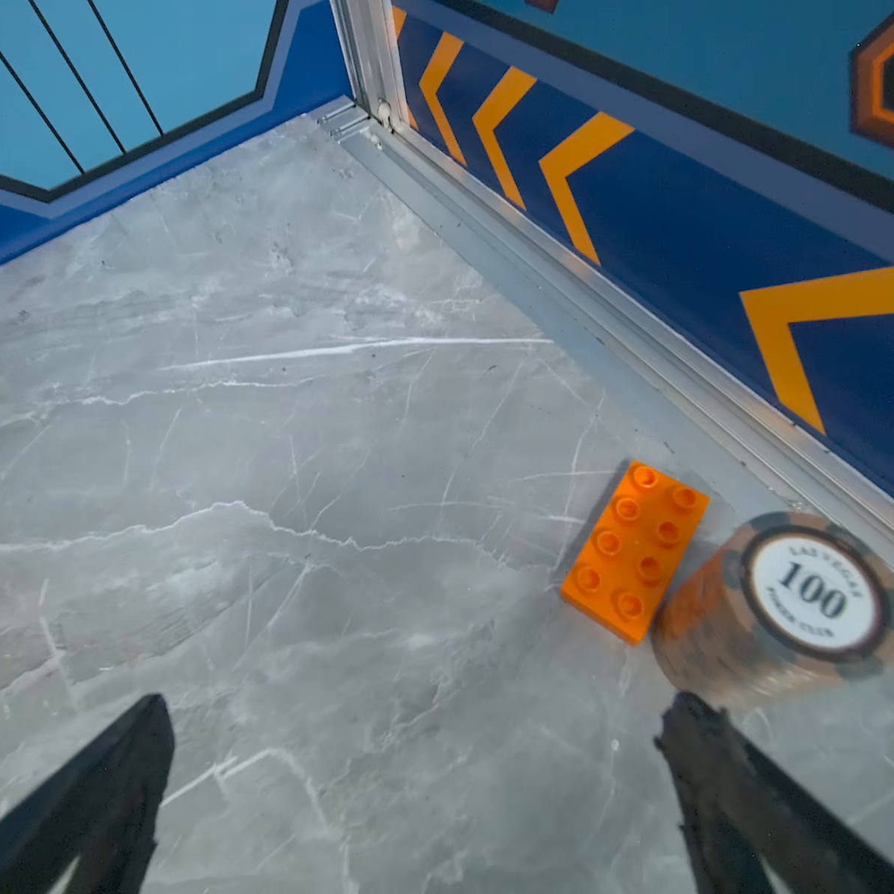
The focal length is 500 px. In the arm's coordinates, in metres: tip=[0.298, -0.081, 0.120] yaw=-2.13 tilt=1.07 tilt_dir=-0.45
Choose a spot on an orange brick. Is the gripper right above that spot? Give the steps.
Orange brick: at (634, 549)
Spot straight below the gripper: (471, 761)
Error right in the image ≈ 0.068 m
Error up in the image ≈ 0.067 m
Image right, in the arm's axes = (cos(yaw), sin(yaw)) = (cos(-2.13), sin(-2.13)) = (-0.531, -0.848)
Image up, in the arm's axes = (-sin(yaw), cos(yaw)) = (0.848, -0.531)
Move = error right · image right + error up · image up = 0.068 · (-0.531, -0.848) + 0.067 · (0.848, -0.531) = (0.021, -0.093) m
Target = tip + move = (0.298, -0.081) + (0.021, -0.093) = (0.319, -0.174) m
Length of the move = √(0.021² + (-0.093)²) = 0.095 m
Lined up (within 0.02 m)? 0.095 ≥ 0.02, so no
